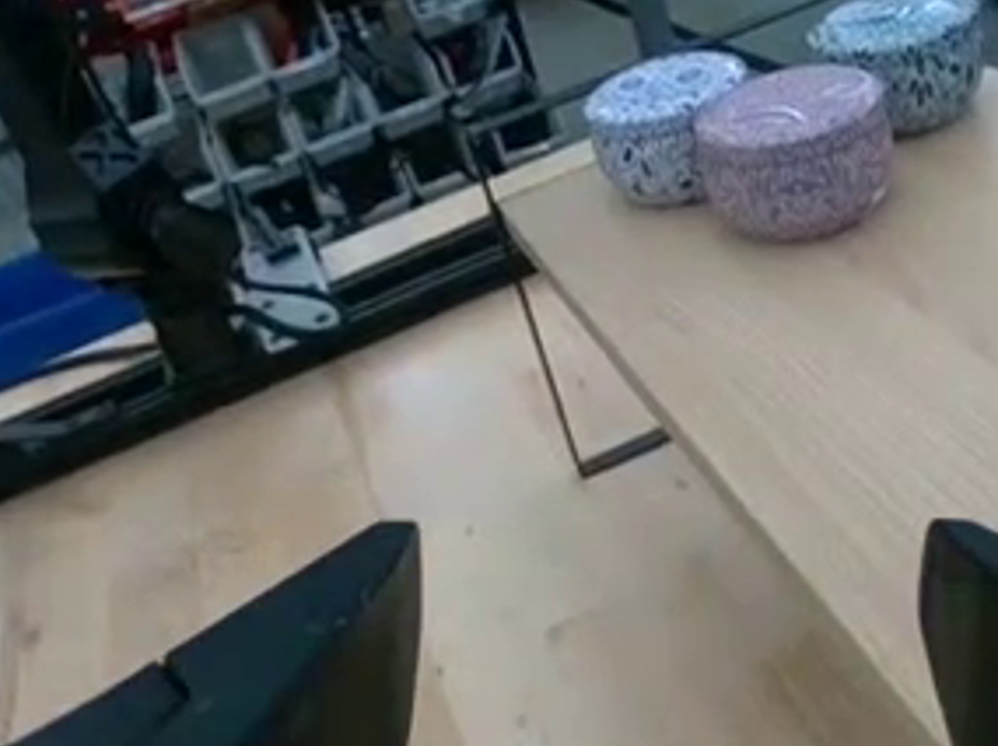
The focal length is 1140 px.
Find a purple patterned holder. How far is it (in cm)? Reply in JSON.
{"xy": [796, 138], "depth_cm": 34.8}
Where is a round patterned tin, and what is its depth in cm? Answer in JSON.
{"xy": [639, 113], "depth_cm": 40.5}
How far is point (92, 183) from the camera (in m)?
0.609
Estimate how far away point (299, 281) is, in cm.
76.9
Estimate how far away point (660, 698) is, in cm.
42.2
